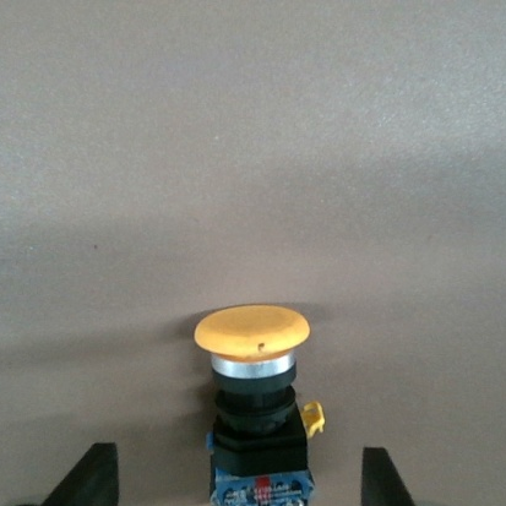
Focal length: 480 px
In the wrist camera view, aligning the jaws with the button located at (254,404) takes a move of 5 millimeters right and 27 millimeters up.
